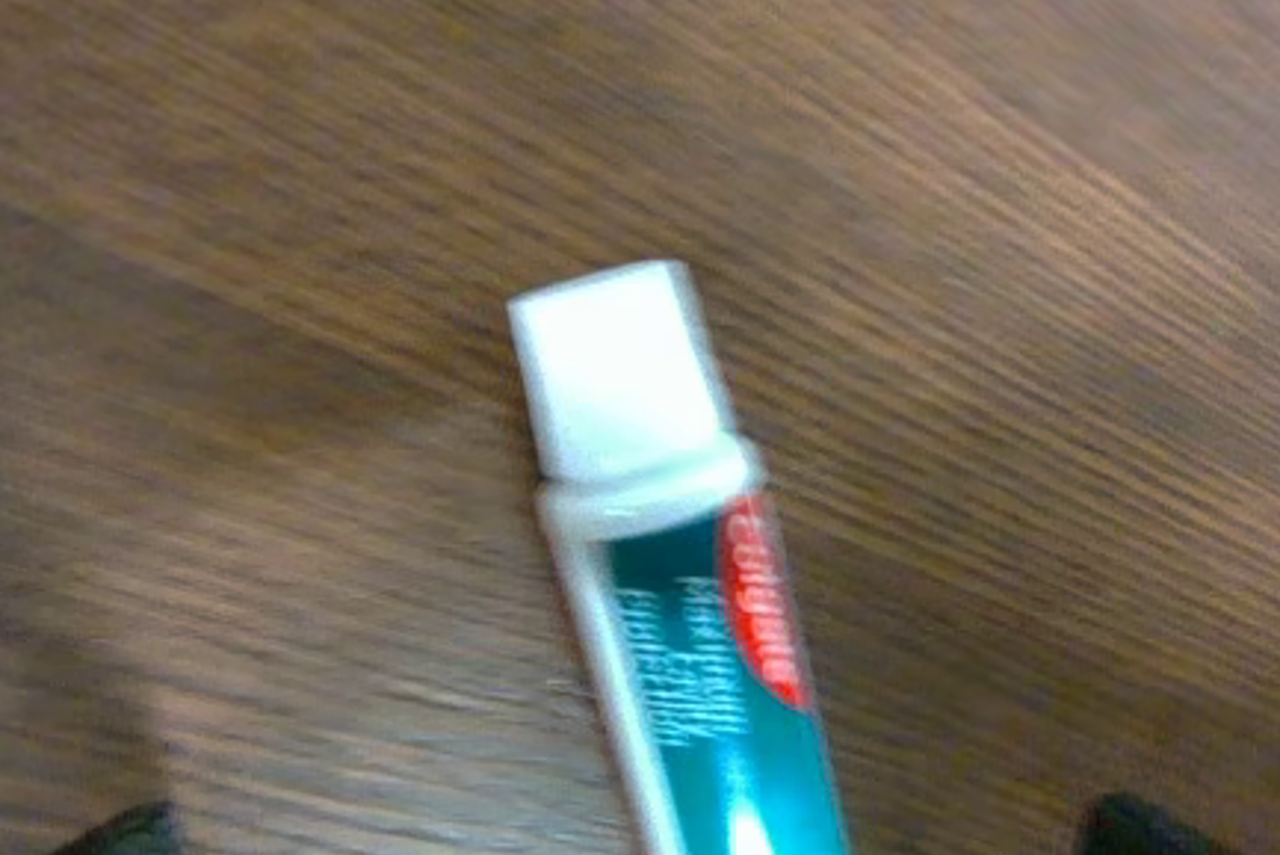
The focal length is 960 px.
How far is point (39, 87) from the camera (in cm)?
8.8
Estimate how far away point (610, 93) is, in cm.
10.5
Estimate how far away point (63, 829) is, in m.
0.098
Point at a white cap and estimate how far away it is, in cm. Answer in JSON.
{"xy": [625, 389], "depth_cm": 9.2}
